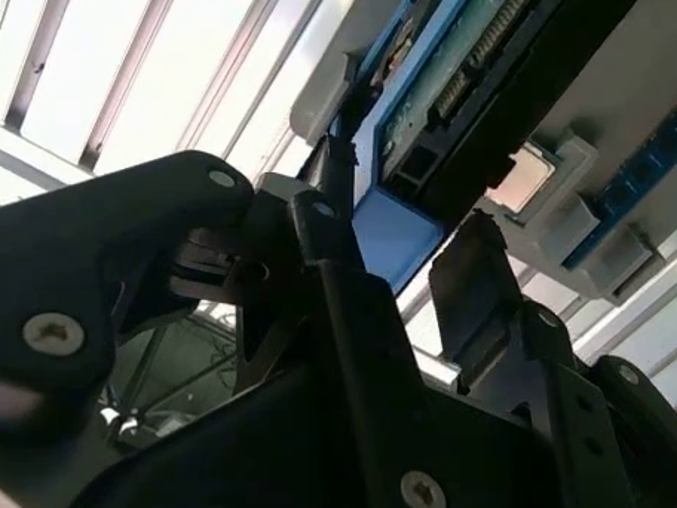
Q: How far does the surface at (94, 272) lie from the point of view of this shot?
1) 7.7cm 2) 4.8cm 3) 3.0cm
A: 1)
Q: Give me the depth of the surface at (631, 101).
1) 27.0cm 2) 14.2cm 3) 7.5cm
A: 1)
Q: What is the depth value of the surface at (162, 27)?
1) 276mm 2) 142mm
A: 1)
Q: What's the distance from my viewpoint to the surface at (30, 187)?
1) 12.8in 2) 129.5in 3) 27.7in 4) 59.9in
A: 1)
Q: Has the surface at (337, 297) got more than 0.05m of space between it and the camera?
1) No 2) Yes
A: 2)
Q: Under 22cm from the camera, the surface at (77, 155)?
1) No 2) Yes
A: 1)
